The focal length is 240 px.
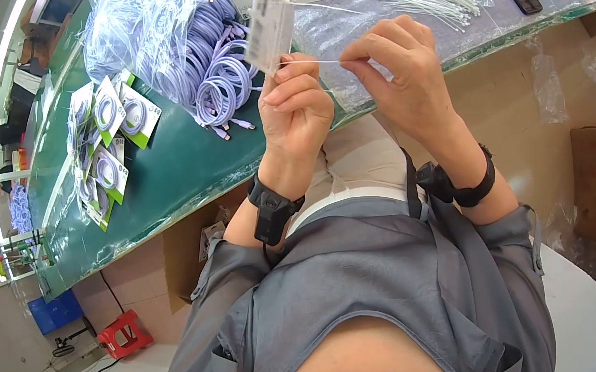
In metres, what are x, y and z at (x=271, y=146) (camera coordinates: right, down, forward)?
(-0.029, -0.044, 0.267)

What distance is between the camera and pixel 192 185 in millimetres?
449

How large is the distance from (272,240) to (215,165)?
209mm

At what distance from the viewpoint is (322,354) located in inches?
6.66

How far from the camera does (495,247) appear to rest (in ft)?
0.711

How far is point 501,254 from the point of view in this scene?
0.660 feet

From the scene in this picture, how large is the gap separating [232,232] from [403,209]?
0.280 meters

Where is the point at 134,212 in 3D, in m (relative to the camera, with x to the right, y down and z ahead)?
(-0.416, 0.070, 0.517)

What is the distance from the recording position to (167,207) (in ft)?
1.567

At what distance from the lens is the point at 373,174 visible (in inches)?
18.00

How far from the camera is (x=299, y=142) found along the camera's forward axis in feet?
0.816

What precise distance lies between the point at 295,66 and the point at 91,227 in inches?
33.10

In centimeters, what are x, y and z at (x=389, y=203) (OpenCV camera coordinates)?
(15.3, 3.0, 38.7)

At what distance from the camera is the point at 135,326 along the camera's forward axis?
67.86 inches

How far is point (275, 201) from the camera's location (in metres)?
0.254
